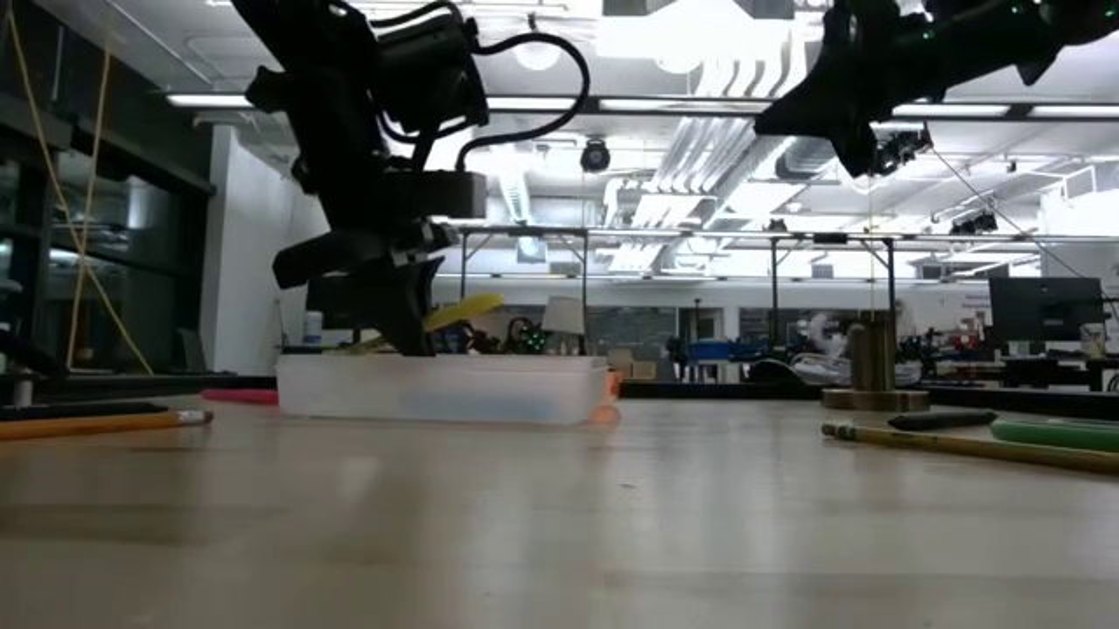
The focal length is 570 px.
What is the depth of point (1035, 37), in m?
0.433
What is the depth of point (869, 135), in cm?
52.4
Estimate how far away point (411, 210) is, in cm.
37.3
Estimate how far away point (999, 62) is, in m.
0.448
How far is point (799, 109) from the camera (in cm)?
48.2
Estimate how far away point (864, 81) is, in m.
0.455
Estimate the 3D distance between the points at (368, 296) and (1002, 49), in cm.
51.2
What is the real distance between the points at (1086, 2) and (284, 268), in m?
0.573
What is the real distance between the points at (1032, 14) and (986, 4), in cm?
3.1
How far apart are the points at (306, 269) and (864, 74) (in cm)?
43.5
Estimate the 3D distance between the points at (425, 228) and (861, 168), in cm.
40.5
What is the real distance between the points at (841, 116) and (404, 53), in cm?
36.3
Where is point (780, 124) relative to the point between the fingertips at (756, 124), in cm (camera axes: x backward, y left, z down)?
1.2, -1.7, 0.4
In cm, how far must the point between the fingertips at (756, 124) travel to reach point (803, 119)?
4.0
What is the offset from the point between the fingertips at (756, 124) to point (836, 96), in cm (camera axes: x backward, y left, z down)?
4.8, -4.9, -0.7
